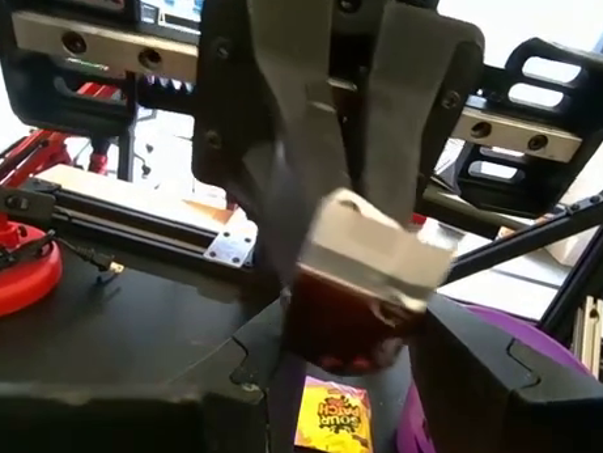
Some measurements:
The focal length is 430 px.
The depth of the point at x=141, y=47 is 11.4cm.
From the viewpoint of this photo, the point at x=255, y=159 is 11.5cm away.
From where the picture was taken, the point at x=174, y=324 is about 44.6cm away.
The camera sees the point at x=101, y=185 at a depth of 64.9cm.
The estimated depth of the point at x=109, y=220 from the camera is 57.9cm.
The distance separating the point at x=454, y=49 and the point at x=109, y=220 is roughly 56.2cm.
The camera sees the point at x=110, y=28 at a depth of 11.2cm.
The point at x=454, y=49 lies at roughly 10.5cm from the camera.
